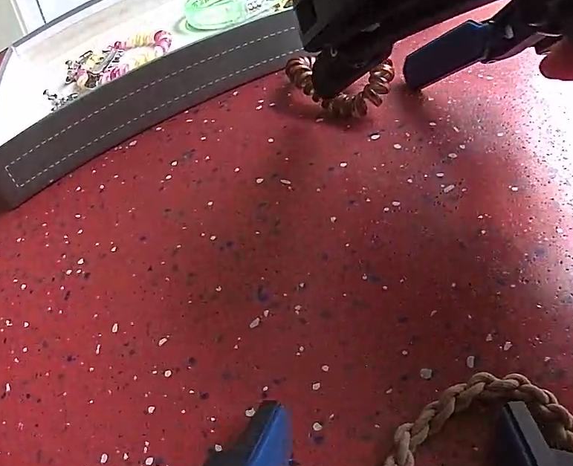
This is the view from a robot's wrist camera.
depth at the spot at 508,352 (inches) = 4.8
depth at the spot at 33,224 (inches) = 8.3
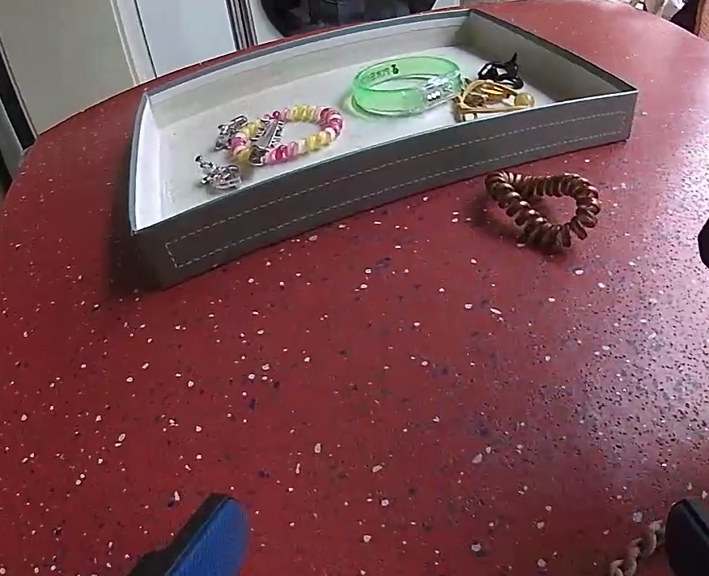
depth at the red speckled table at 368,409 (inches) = 6.8
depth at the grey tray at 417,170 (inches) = 9.6
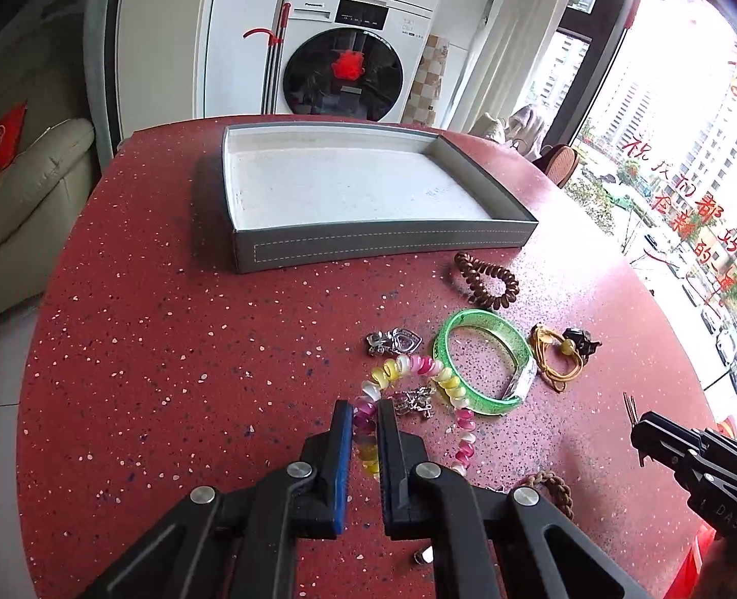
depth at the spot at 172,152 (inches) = 12.2
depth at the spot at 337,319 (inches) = 7.7
